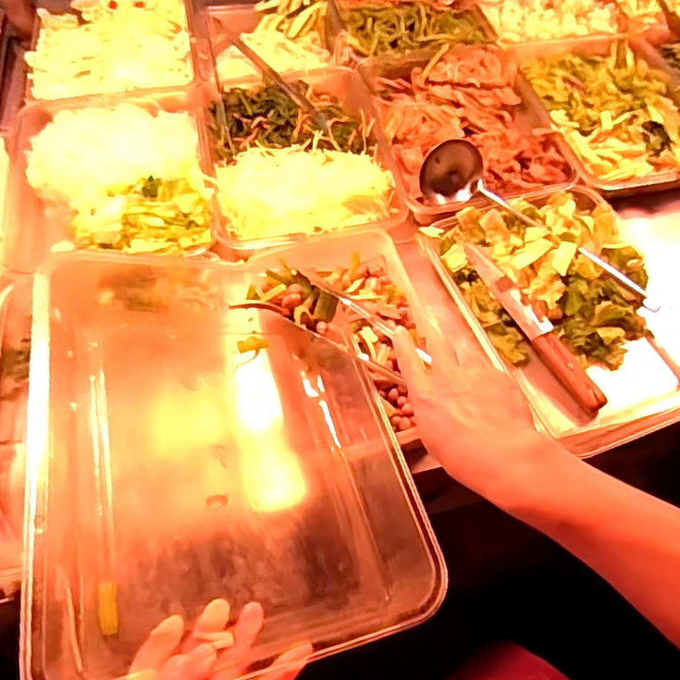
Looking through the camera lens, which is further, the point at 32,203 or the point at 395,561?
the point at 32,203

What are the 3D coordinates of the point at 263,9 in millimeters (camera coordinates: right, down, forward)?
(-136, -596, 1044)

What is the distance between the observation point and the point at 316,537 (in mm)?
443

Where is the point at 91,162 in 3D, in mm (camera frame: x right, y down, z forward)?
(-335, -240, 799)

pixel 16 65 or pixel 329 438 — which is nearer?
pixel 329 438

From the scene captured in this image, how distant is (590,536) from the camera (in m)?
0.33

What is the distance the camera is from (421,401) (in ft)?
1.35

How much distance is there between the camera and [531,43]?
929mm

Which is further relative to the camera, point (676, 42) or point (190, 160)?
point (676, 42)

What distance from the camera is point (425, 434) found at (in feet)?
1.33

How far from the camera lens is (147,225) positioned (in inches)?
28.48

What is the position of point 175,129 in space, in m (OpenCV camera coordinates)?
(-0.239, -0.309, 0.856)

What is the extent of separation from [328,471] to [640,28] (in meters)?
0.94

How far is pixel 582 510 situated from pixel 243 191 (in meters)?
0.60

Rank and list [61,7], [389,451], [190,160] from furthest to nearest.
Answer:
[61,7] → [190,160] → [389,451]

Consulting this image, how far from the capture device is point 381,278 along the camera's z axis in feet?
2.27

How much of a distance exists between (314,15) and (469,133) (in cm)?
38.8

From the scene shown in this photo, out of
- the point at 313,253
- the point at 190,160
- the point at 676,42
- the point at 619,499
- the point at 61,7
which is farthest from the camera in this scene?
the point at 61,7

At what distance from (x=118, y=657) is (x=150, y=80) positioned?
2.785 feet

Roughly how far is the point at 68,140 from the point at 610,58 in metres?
0.86

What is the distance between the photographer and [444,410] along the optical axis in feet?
1.29

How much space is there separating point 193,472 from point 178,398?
0.09m

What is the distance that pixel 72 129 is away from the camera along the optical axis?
2.734 feet
